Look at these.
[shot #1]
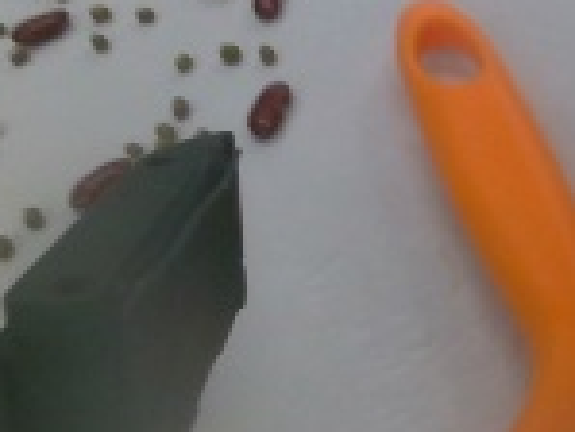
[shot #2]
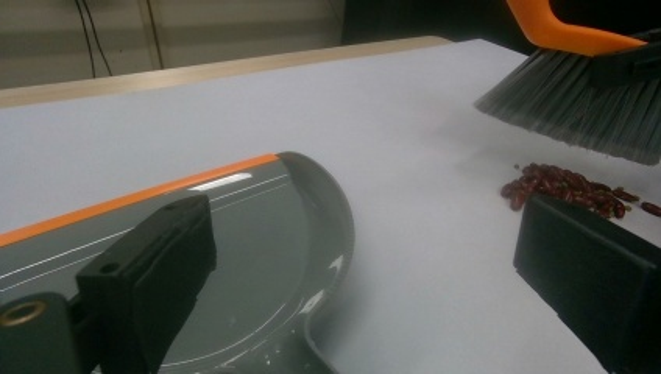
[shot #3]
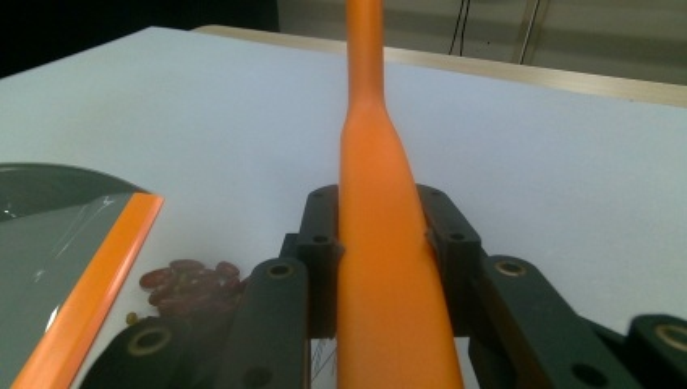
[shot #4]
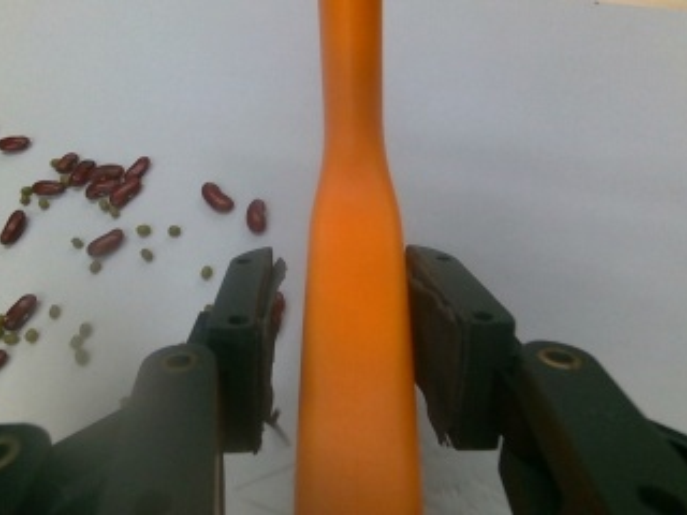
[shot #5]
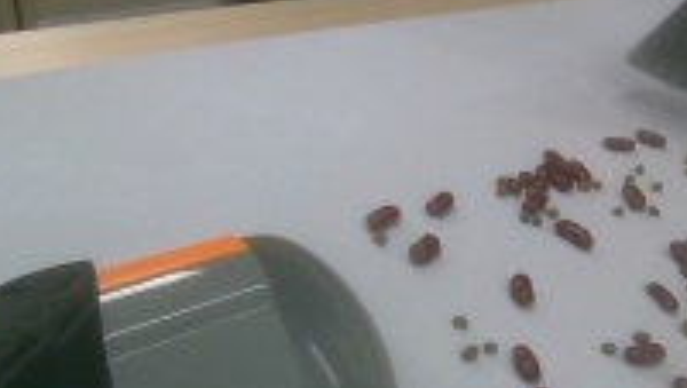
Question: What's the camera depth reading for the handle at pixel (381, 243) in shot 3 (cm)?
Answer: ~8.3 centimetres.

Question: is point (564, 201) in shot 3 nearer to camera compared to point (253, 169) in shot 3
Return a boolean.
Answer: True

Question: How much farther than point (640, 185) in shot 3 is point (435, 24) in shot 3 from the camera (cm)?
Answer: ~107.3 centimetres.

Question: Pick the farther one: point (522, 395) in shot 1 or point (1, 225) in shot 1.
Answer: Point (1, 225) in shot 1.

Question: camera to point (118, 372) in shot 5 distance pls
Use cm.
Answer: ~21.3 centimetres.

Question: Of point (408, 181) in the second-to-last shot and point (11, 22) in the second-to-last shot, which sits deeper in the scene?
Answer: Point (11, 22) in the second-to-last shot.

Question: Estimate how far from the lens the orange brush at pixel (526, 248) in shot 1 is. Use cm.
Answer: ~16.4 centimetres.

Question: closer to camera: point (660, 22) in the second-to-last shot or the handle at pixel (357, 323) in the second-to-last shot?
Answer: The handle at pixel (357, 323) in the second-to-last shot.

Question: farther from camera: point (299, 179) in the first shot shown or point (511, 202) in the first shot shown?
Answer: Point (299, 179) in the first shot shown.

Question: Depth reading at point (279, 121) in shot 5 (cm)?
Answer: ~35.4 centimetres.

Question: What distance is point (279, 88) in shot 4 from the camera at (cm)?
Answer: ~22.8 centimetres.

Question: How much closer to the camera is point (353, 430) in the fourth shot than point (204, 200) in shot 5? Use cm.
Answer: 22.1 centimetres.

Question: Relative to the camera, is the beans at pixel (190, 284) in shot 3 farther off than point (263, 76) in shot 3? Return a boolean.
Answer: False

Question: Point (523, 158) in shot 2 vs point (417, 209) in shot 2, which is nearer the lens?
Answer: Point (417, 209) in shot 2.

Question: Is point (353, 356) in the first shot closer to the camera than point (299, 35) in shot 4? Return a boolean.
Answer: True

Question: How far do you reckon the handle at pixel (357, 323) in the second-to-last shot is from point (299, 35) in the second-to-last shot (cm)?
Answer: ~21.5 centimetres.

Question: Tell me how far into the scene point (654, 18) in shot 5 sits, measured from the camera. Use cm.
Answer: ~54.0 centimetres.

